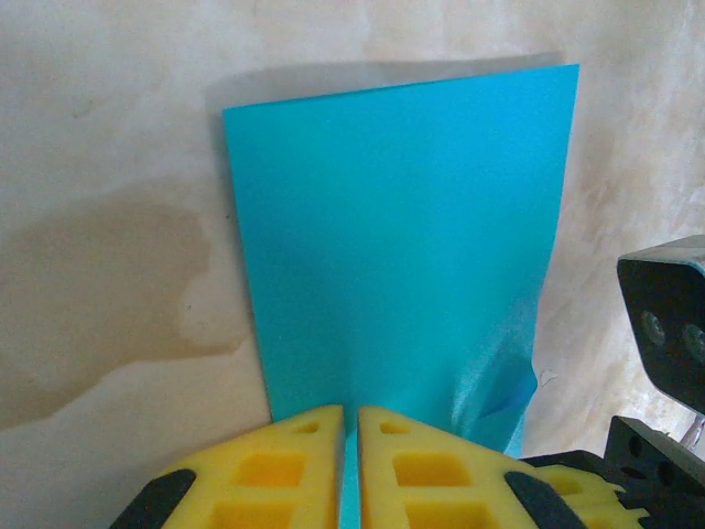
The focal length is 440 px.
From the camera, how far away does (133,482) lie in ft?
0.22

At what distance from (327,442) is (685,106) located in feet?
0.69

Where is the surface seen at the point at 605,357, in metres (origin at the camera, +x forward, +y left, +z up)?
(0.208, -0.126, -0.043)

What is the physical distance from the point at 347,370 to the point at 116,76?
6.5cm

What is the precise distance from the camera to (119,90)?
52 millimetres

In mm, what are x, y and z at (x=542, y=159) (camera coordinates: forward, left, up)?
(114, -52, 29)

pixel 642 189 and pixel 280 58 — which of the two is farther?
pixel 642 189

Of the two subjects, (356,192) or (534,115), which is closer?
(356,192)

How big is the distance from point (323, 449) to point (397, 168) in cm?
5.2

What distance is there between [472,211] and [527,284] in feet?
0.14

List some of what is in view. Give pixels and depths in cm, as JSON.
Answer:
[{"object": "brownish stain", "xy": [99, 298], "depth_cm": 5.7}]

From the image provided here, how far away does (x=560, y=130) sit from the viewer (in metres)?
0.12

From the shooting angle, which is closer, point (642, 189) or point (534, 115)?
point (534, 115)

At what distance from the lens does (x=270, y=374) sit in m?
0.08

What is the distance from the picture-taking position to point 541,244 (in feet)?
0.42

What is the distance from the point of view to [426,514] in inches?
2.31

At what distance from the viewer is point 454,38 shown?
3.34 inches

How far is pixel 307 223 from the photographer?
0.07 metres
